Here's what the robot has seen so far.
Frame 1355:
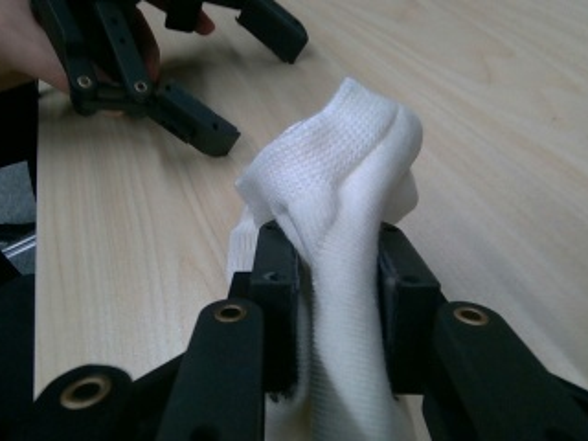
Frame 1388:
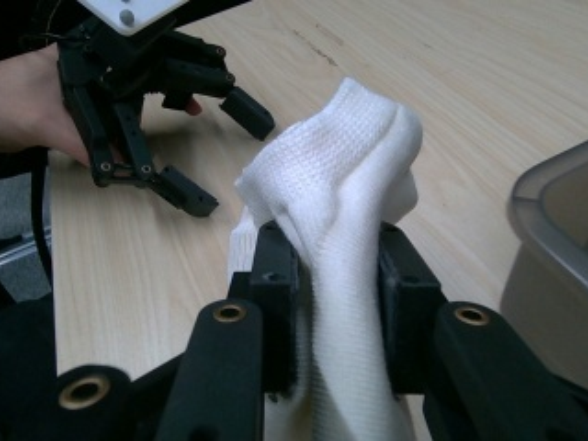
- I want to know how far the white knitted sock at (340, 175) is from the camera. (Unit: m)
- 0.093 m
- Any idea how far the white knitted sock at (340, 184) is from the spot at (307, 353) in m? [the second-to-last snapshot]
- 0.038 m
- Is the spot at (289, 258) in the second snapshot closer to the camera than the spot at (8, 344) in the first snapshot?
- yes
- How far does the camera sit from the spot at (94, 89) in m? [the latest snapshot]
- 0.237 m
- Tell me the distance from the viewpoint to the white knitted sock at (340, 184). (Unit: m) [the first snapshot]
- 0.092 m
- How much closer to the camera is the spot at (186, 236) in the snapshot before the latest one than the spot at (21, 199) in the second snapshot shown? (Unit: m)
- 1.244 m
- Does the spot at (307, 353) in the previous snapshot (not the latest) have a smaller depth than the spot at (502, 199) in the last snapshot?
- yes
